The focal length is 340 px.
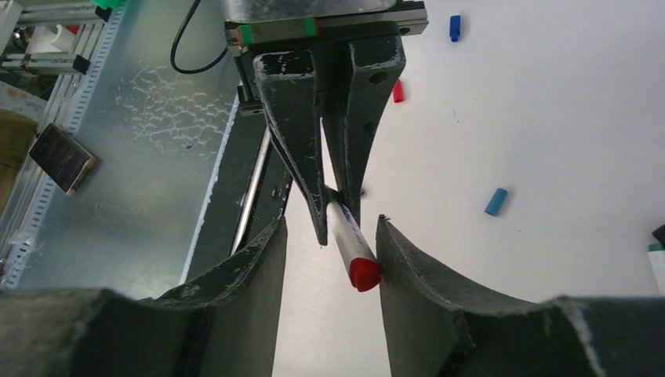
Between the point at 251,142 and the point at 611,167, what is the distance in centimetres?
43.4

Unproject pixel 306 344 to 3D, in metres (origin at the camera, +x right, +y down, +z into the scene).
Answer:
(-0.034, 0.183, 0.397)

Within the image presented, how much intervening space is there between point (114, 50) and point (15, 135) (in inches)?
14.93

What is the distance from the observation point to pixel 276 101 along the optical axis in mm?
131

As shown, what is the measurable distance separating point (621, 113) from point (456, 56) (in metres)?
0.189

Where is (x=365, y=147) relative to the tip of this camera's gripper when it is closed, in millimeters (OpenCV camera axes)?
(16, -37, 18)

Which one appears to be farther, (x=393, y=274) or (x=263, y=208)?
(x=263, y=208)

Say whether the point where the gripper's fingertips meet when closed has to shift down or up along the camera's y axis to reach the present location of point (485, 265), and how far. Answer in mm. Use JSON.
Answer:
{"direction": "down", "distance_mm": 65}

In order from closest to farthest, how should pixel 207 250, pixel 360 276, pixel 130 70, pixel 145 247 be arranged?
pixel 360 276
pixel 207 250
pixel 145 247
pixel 130 70

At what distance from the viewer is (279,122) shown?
0.142 m

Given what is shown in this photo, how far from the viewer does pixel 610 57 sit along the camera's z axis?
37.2 cm

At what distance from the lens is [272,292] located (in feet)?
0.347

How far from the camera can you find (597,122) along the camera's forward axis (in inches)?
14.15

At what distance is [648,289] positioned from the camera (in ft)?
1.019

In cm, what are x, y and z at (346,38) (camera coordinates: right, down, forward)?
(0.4, -5.5, 12.5)

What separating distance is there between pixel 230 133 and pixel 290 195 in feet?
0.470

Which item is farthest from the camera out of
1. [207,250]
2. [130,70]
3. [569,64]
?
[130,70]

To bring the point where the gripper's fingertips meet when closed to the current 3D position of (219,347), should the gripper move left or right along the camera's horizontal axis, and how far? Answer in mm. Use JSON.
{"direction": "left", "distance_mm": 19}

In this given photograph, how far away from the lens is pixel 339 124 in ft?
0.524

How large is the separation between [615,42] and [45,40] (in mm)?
1014

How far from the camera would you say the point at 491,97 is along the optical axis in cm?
40.3

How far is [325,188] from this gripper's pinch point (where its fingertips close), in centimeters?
4.3

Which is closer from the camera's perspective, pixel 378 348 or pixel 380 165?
pixel 378 348

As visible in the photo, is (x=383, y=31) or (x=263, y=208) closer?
(x=383, y=31)

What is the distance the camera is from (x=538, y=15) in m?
0.411

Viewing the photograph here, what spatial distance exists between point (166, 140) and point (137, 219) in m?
0.133

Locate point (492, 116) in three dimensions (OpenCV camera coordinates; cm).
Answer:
(18.5, -8.5, 39.7)
